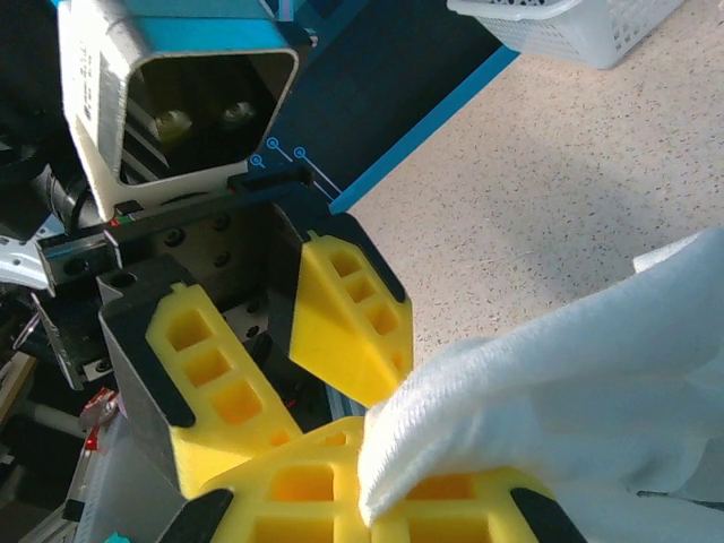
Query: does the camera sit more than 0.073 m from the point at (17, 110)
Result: Yes.
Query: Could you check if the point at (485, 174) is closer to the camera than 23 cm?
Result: No.
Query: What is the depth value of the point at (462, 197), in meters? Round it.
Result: It's 0.49 m away.
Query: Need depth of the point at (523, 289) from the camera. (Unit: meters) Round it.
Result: The camera is 0.37 m from the point at (523, 289).
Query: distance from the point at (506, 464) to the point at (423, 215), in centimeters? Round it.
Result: ~47 cm
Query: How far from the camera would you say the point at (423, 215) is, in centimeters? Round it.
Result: The depth is 52 cm.
